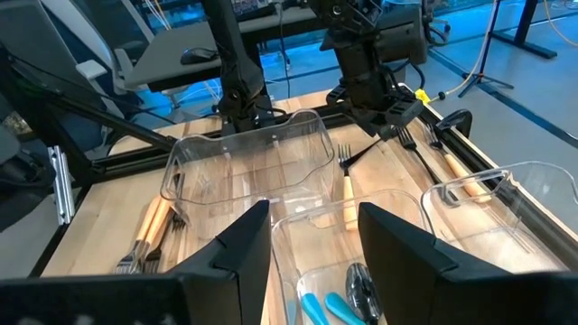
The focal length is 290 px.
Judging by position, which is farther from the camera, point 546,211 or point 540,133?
point 540,133

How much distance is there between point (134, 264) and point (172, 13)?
2.75 meters

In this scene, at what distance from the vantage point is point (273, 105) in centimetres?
77.4

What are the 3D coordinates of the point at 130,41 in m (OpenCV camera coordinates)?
(-1.083, -0.792, 1.908)

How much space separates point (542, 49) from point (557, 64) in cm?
27.0

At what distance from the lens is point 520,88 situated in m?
2.19

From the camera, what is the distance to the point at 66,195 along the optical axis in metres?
0.57

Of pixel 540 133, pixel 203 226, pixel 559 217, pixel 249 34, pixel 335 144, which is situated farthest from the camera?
pixel 540 133

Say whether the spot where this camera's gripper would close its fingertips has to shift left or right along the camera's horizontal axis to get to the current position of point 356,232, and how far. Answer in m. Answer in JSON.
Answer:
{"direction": "right", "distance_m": 0.080}

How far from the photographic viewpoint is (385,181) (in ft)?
1.65

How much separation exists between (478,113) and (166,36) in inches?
79.33

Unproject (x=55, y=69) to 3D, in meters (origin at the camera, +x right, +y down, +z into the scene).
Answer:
(-1.278, -0.492, 1.543)

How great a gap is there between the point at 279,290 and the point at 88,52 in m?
3.02

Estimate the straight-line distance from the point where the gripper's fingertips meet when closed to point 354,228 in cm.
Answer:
34.6

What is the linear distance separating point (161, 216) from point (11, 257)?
0.28 metres

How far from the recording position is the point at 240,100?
556mm

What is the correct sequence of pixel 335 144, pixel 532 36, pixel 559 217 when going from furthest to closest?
pixel 532 36, pixel 335 144, pixel 559 217

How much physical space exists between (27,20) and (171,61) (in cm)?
108.1

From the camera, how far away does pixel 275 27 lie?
901 mm

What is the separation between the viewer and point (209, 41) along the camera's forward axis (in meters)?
1.13

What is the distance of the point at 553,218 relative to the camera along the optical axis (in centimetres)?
37.3

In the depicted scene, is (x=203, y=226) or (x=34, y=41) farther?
(x=34, y=41)

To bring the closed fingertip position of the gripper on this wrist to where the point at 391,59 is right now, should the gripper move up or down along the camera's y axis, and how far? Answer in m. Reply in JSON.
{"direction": "up", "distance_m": 0.164}

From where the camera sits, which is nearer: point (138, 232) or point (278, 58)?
point (138, 232)

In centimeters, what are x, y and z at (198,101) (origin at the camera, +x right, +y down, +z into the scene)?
(-89.3, -56.0, 269.5)

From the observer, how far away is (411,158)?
0.54 metres

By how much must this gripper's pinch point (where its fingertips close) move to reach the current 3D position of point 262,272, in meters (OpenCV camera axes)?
(-0.020, 0.013, -0.026)
